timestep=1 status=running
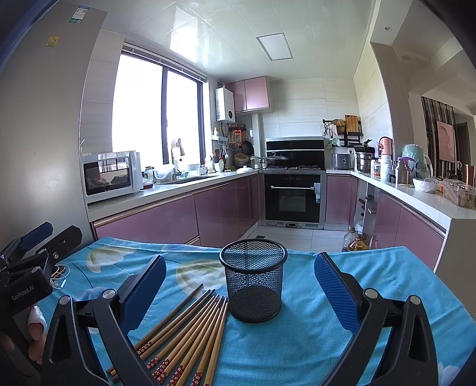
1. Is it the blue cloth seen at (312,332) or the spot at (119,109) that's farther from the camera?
The spot at (119,109).
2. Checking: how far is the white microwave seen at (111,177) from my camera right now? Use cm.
About 81 cm.
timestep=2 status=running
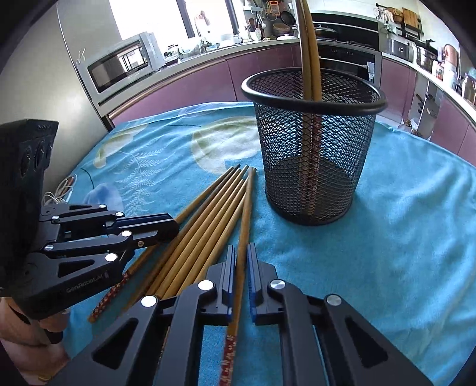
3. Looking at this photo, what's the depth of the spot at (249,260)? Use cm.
About 10 cm.
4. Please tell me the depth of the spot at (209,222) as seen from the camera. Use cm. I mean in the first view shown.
About 146 cm.
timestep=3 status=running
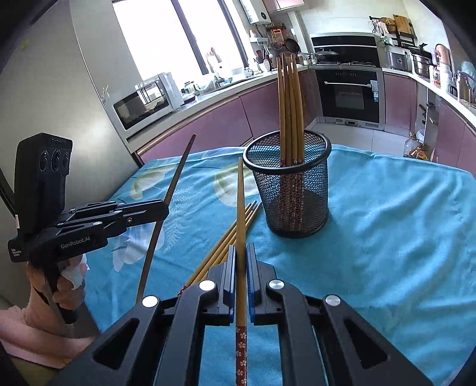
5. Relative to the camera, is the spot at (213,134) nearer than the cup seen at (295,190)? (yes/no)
No.
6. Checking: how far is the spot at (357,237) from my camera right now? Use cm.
About 17 cm.
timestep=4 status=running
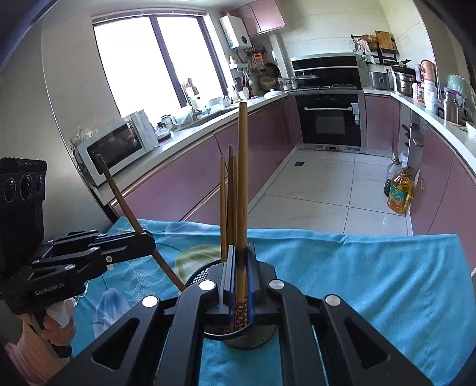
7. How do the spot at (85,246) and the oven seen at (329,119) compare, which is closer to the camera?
The spot at (85,246).
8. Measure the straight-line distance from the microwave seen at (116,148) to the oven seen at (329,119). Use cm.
About 210 cm.
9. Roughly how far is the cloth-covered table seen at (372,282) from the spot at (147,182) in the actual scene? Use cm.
About 87 cm.
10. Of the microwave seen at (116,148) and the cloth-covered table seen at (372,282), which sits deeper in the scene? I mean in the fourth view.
The microwave.
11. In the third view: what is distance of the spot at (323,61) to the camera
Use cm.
About 156 cm.
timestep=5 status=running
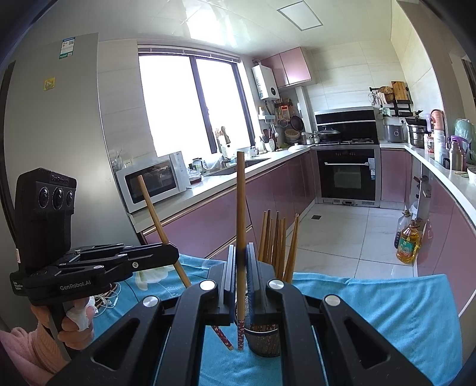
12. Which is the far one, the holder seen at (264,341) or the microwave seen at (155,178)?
The microwave.
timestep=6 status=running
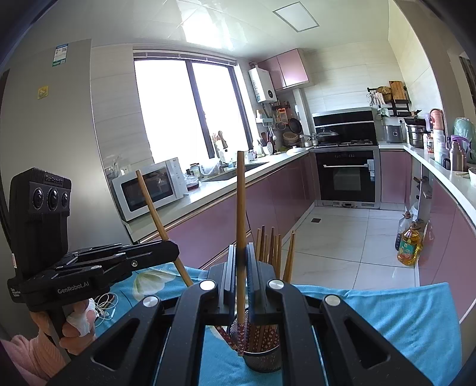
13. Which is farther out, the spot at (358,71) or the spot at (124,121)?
The spot at (358,71).
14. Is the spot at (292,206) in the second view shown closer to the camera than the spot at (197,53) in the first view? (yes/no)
Yes.
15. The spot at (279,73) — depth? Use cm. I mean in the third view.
About 18 cm.
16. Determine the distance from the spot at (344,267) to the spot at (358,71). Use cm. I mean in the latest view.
About 252 cm.
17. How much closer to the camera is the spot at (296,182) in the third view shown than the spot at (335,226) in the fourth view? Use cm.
101 cm.
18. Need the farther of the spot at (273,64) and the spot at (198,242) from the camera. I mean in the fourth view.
The spot at (273,64).
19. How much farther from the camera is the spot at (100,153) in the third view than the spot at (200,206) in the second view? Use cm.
31 cm.
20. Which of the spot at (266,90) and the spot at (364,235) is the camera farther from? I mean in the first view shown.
The spot at (266,90).
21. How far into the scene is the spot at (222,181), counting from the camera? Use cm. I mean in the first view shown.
About 158 cm.
